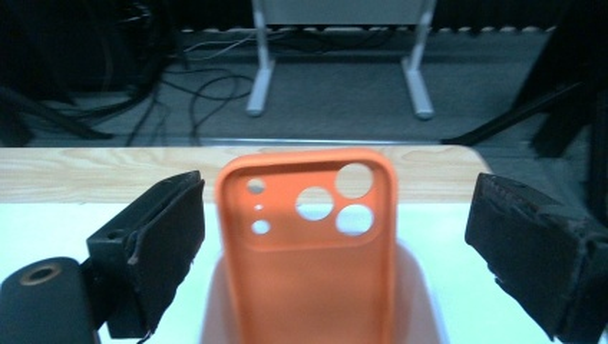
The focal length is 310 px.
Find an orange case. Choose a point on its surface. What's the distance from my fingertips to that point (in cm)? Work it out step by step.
Where the fingertips would meet: pixel (327, 194), depth ≈ 11.2 cm
Orange case: pixel (311, 274), depth ≈ 15.1 cm
Ahead = object depth − fingertip depth = 15.1 − 11.2 = 3.9 cm
Right of the fingertips ≈ -0.5 cm
Down from the fingertips ≈ 4.2 cm
Straight-line distance = √(ahead² + right² + down²) = √(3.9² + (-0.5)² + 4.2²) = 5.8 cm
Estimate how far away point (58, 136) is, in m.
1.276
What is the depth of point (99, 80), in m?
1.345
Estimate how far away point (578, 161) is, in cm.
114.7
